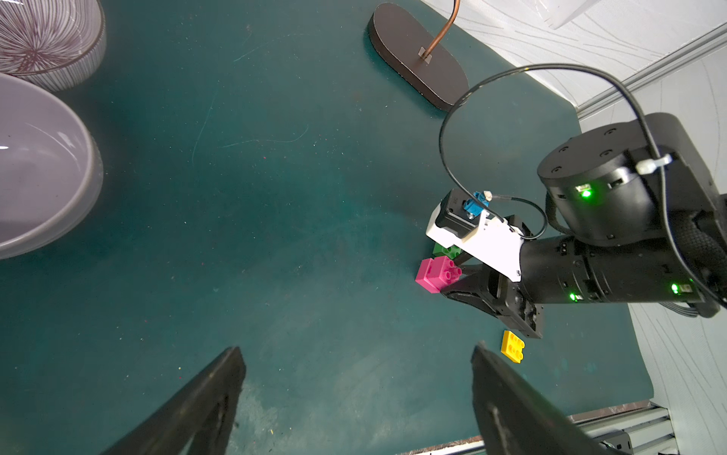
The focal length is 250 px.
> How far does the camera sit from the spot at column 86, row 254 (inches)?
About 8.0 in from the camera.
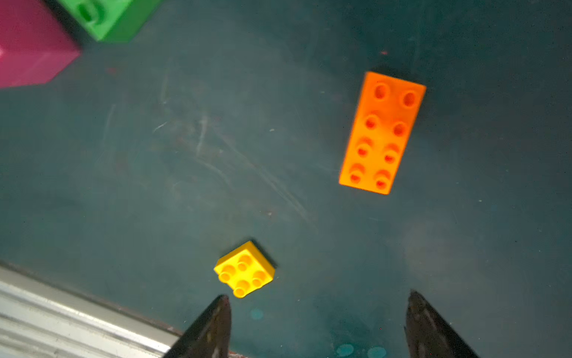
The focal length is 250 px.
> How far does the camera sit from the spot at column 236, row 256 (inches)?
About 7.4 in from the camera.
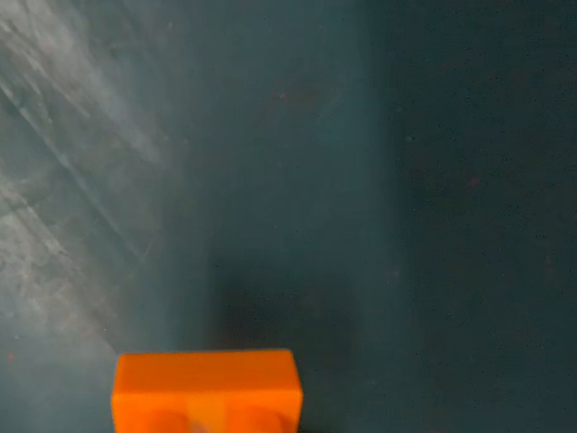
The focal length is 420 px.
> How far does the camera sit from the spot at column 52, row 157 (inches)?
About 3.7 in from the camera.
